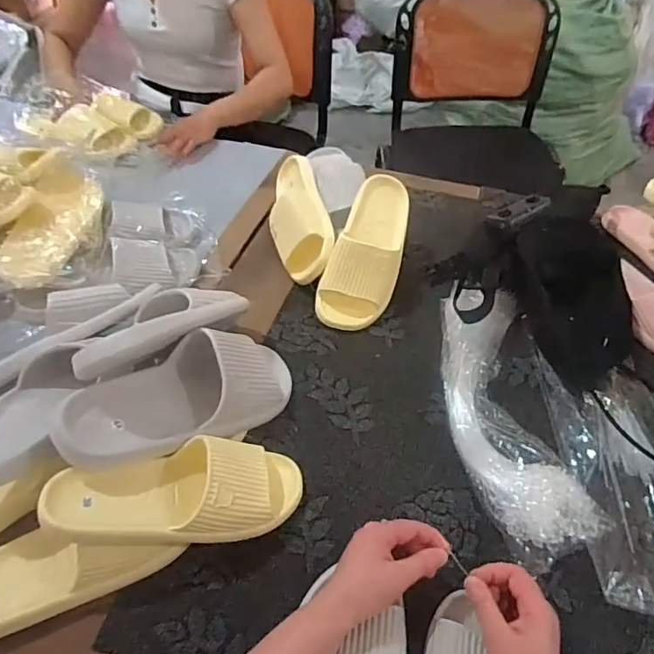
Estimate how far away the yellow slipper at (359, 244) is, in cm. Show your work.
Opposite edges: (397, 178), (336, 329)
Physical span across the view ≈ 24.5 cm
Span in pixels = √((397 - 336)² + (329 - 178)²) = 163 px
Focal length ≈ 530 px
Depth = focal length × physical span / span in pixels = 530 × 24.5 / 163 = 79.7 cm
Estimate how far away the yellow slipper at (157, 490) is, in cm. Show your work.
Opposite edges: (42, 489), (304, 489)
Physical span across the view ≈ 26.8 cm
Span in pixels = 304 - 42 = 262 px
Depth = focal length × physical span / span in pixels = 530 × 26.8 / 262 = 54.2 cm
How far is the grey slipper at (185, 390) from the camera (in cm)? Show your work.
Opposite edges: (66, 462), (279, 355)
Physical span across the view ≈ 26.9 cm
Span in pixels = √((279 - 66)² + (462 - 355)²) = 238 px
Depth = focal length × physical span / span in pixels = 530 × 26.9 / 238 = 59.9 cm
